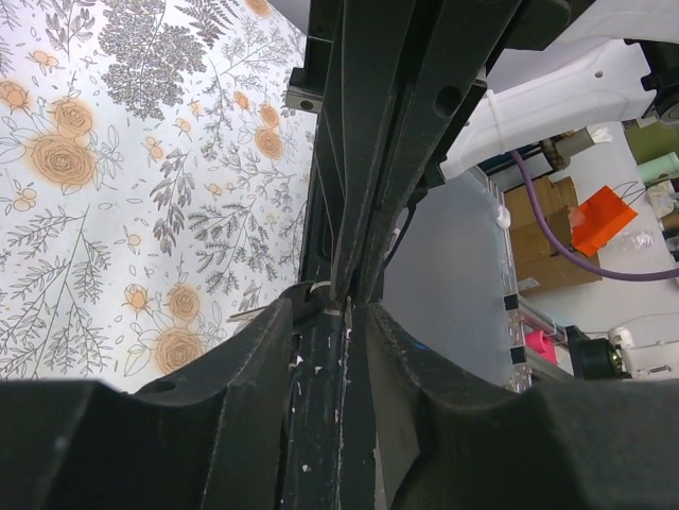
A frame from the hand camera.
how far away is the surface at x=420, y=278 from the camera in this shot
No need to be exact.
~0.63 metres
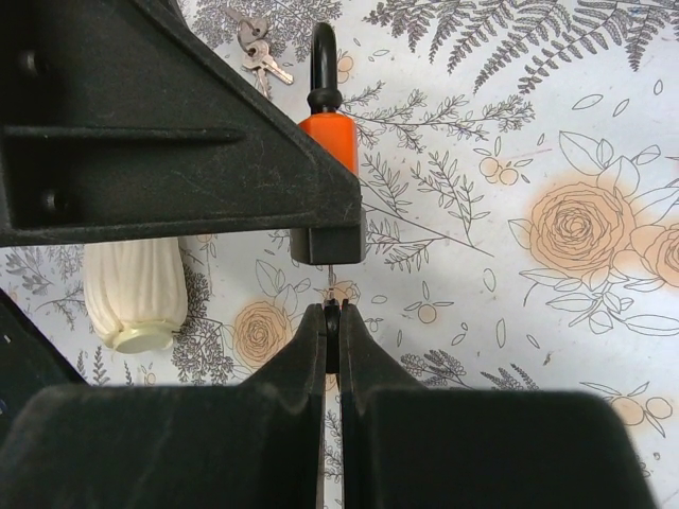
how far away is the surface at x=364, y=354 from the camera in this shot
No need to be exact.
~0.10 metres
